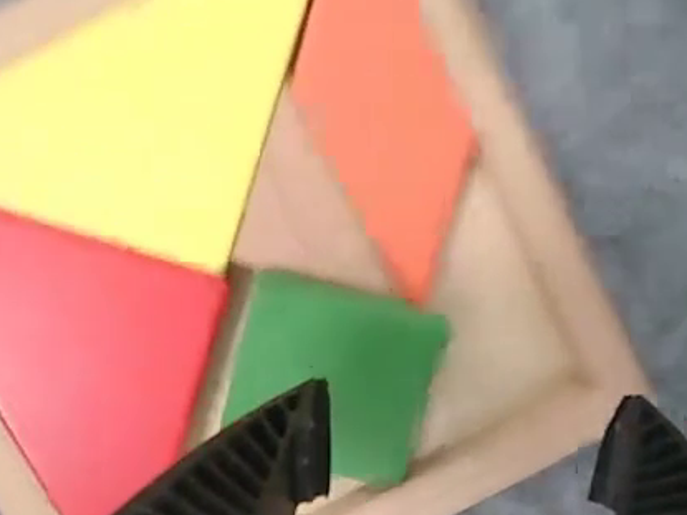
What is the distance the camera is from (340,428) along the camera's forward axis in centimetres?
14.4

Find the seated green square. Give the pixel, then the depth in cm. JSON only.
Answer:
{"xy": [333, 363], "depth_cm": 14.2}

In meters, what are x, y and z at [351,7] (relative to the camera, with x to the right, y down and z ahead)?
(0.002, -0.046, 0.140)

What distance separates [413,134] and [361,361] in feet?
0.145

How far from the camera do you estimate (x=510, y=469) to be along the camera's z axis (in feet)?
0.496

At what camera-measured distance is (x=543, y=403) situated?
150mm

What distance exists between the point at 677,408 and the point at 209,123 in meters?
0.109

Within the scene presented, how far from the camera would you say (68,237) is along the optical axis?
0.455 ft

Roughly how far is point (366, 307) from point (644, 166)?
6.3 centimetres

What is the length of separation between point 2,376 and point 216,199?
0.052 m

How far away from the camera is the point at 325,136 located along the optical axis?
0.140m

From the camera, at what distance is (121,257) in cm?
13.9

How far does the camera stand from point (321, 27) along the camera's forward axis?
14.0cm

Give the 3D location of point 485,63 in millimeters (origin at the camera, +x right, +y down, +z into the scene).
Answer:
(27, -37, 144)

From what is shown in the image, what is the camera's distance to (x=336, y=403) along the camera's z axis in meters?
0.143
